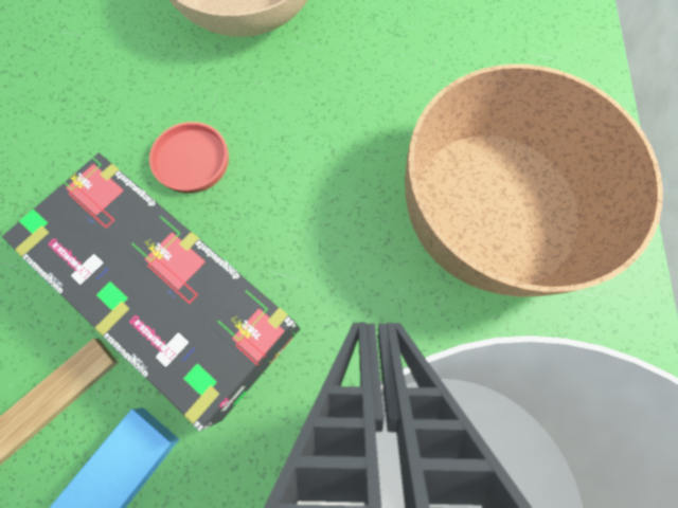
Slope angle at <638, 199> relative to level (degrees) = 86
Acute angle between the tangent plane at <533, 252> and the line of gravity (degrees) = 90
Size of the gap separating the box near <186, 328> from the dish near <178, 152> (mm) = 12
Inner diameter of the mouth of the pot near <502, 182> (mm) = 131
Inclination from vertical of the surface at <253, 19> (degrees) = 4
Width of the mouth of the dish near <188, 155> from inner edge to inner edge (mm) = 48
